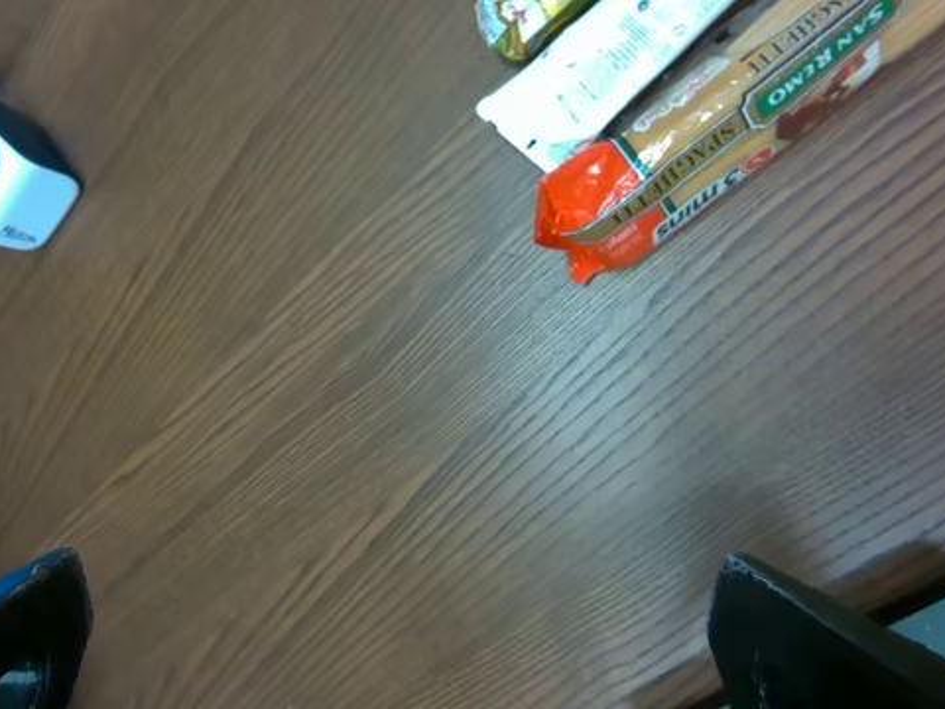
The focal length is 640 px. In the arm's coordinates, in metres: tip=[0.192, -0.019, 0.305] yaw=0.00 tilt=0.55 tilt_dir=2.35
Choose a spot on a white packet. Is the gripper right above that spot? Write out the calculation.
White packet: at (611, 71)
Going straight down, the gripper lands at: (606, 388)
Error right in the image ≈ 0.002 m
Error up in the image ≈ 0.177 m
Image right, in the arm's axes = (cos(yaw), sin(yaw)) = (cos(0.00), sin(0.00)) = (1.000, 0.000)
Image up, in the arm's axes = (-sin(yaw), cos(yaw)) = (0.000, 1.000)
Move = error right × image right + error up × image up = 0.002 × (1.000, 0.000) + 0.177 × (0.000, 1.000) = (0.002, 0.177) m
Target = tip + move = (0.192, -0.019) + (0.002, 0.177) = (0.194, 0.158) m
Distance to move = √(0.002² + 0.177²) = 0.177 m
Lined up (within 0.02 m)? 0.177 ≥ 0.02, so no
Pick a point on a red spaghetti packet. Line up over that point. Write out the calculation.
Red spaghetti packet: at (699, 146)
Going straight down, the gripper lands at: (606, 388)
Error right in the image ≈ 0.047 m
Error up in the image ≈ 0.126 m
Image right, in the arm's axes = (cos(yaw), sin(yaw)) = (cos(0.00), sin(0.00)) = (1.000, 0.000)
Image up, in the arm's axes = (-sin(yaw), cos(yaw)) = (0.000, 1.000)
Move = error right × image right + error up × image up = 0.047 × (1.000, 0.000) + 0.126 × (0.000, 1.000) = (0.047, 0.126) m
Target = tip + move = (0.192, -0.019) + (0.047, 0.126) = (0.239, 0.107) m
Distance to move = √(0.047² + 0.126²) = 0.134 m
Lined up already (within 0.02 m)? 0.134 ≥ 0.02, so no
